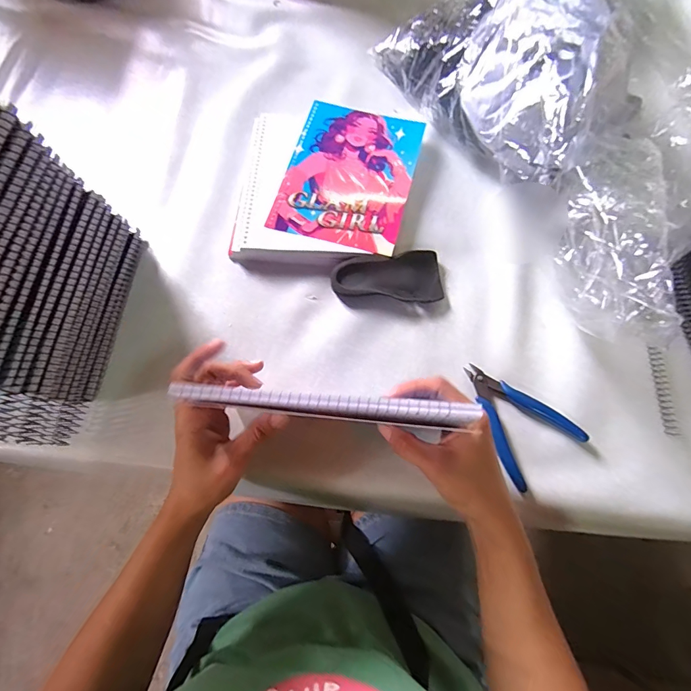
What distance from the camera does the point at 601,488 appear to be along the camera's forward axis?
1.191 ft

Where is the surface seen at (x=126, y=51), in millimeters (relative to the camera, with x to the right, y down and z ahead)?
(-313, -419, 554)

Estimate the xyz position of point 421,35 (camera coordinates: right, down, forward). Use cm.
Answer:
(9.4, -38.4, 48.3)

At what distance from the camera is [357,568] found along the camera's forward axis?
0.474m

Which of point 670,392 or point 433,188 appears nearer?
point 670,392

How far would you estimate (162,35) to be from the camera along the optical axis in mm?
564

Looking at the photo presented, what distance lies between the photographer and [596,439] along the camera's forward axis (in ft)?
1.216

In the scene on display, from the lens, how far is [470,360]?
1.324 ft

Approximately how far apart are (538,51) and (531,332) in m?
0.254

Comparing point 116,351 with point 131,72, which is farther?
point 131,72

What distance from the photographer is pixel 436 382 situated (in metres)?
0.306

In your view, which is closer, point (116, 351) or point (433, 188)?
point (116, 351)

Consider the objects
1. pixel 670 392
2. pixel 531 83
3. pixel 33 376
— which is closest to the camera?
pixel 33 376

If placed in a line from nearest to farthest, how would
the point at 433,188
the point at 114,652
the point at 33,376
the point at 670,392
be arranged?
the point at 114,652, the point at 33,376, the point at 670,392, the point at 433,188

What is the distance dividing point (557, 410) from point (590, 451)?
0.046 m

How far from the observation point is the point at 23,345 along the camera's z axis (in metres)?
0.305

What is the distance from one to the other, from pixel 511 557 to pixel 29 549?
4.260ft

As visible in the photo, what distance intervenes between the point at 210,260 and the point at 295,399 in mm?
268

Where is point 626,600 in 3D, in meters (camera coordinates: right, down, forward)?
(0.697, 0.632, 0.963)

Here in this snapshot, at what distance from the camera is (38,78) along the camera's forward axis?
0.536 meters

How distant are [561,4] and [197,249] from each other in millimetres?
444

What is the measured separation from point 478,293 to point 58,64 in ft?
2.172

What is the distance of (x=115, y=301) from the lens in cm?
40.9
